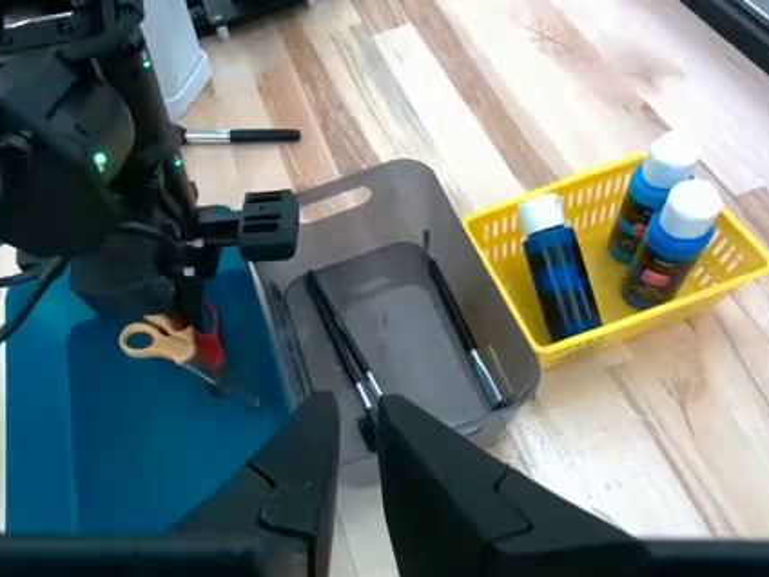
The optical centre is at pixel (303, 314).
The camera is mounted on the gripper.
Query: Please determine the vector pointing from the gripper's fingertips to the blue bottle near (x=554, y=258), with components in cm along the camera axes (x right, y down, z forward).
Result: 15.1, -5.5, 27.0
